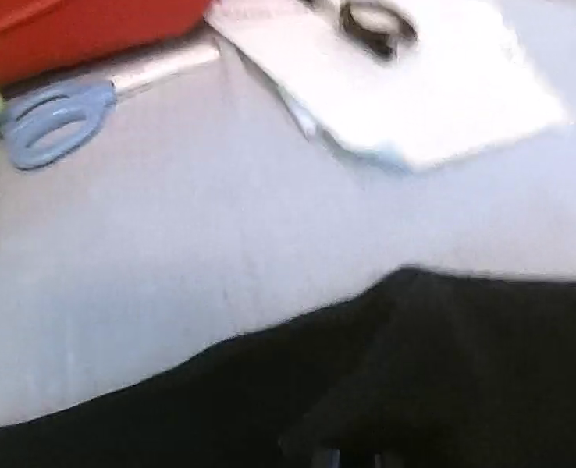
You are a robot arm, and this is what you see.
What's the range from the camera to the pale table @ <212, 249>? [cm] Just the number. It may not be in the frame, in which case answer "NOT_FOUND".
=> 16.2
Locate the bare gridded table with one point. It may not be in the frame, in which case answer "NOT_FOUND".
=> NOT_FOUND
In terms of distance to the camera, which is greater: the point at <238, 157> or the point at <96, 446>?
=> point at <238, 157>
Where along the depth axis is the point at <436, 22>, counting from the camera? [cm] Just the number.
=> 28.4
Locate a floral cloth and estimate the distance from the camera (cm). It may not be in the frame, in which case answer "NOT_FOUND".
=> NOT_FOUND
